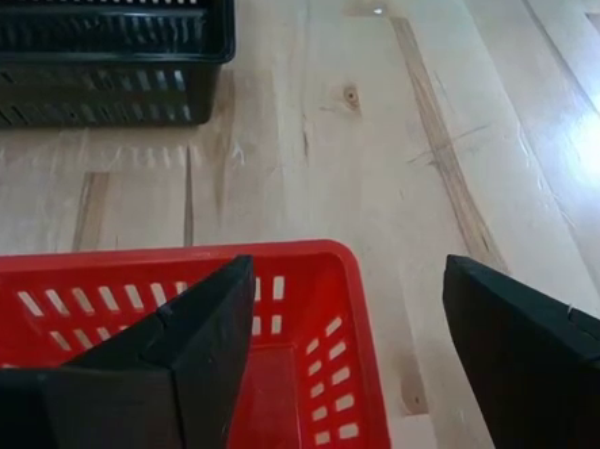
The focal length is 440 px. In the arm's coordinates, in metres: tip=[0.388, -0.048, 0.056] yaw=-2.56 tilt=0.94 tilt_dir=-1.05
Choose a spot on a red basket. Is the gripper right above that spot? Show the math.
Red basket: pixel (12, 311)
Where the gripper would land: (350, 296)
Gap right in the image ≈ -0.095 m
Gap up in the image ≈ -0.002 m
Image right, in the arm's axes = (cos(yaw), sin(yaw)) = (cos(-2.56), sin(-2.56)) = (-0.836, -0.549)
Image up, in the arm's axes = (-sin(yaw), cos(yaw)) = (0.549, -0.836)
Move = gap right · image right + gap up · image up = -0.095 · (-0.836, -0.549) + (-0.002) · (0.549, -0.836) = (0.078, 0.054) m
Goal = tip + move = (0.388, -0.048) + (0.078, 0.054) = (0.466, 0.006) m
Distance to move = √(0.078² + 0.054²) = 0.095 m
Lined up (within 0.02 m)? 0.095 ≥ 0.02, so no
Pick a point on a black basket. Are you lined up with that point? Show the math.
Black basket: pixel (27, 11)
Where the gripper would land: (350, 296)
Gap right in the image ≈ -0.164 m
Gap up in the image ≈ 0.173 m
Image right, in the arm's axes = (cos(yaw), sin(yaw)) = (cos(-2.56), sin(-2.56)) = (-0.836, -0.549)
Image up, in the arm's axes = (-sin(yaw), cos(yaw)) = (0.549, -0.836)
Move = gap right · image right + gap up · image up = -0.164 · (-0.836, -0.549) + 0.173 · (0.549, -0.836) = (0.232, -0.055) m
Goal = tip + move = (0.388, -0.048) + (0.232, -0.055) = (0.620, -0.103) m
Distance to move = √(0.232² + (-0.055)²) = 0.238 m
Lined up (within 0.02 m)? 0.238 ≥ 0.02, so no
